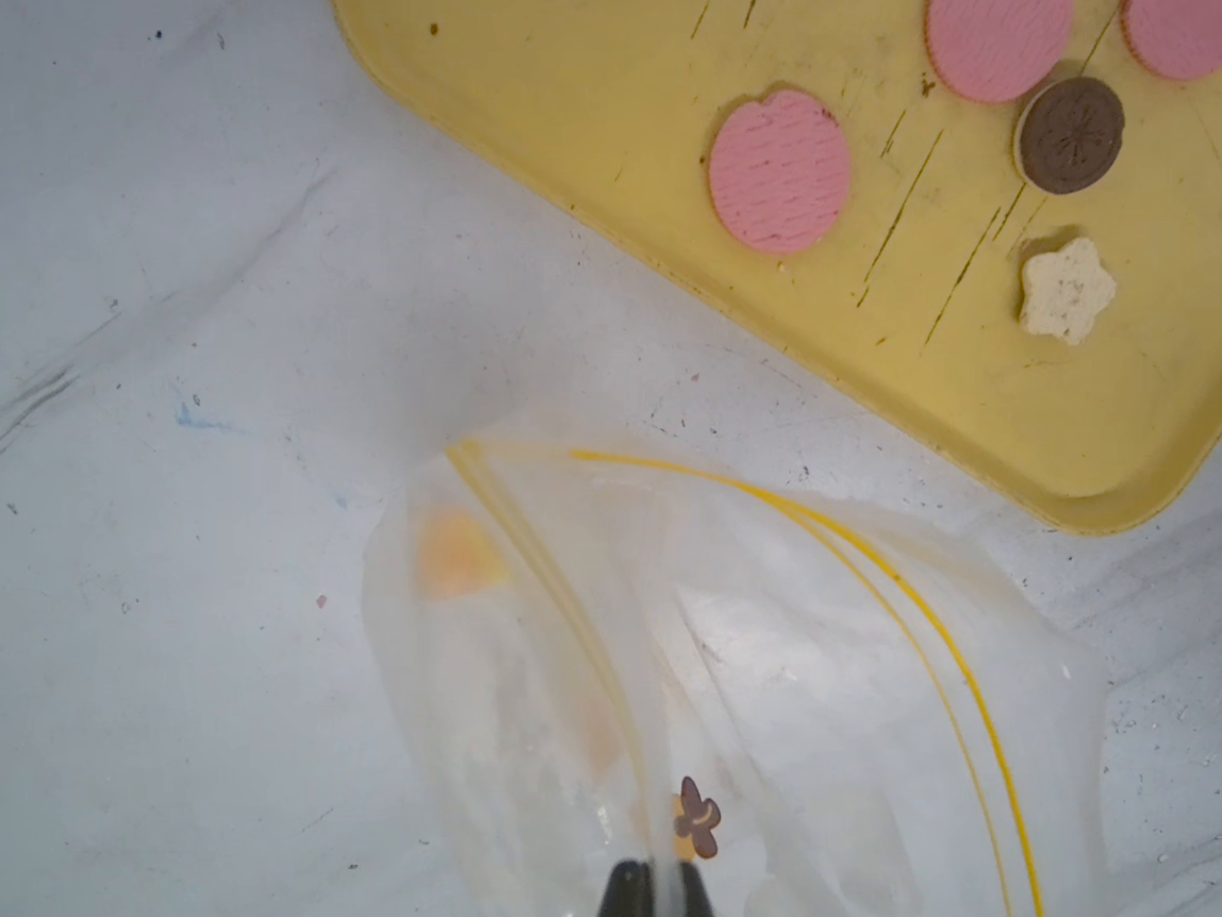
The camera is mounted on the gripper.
the dark brown cookie @ <1071, 124> width across (centimeters): 3.2
the pale flower cookie @ <1071, 288> width across (centimeters): 3.1
the dark brown cookie @ <1071, 124> / the yellow tray @ <581, 66> distance (centimeters): 14.7
camera depth of the dark brown cookie @ <1071, 124> (centimeters): 21.5
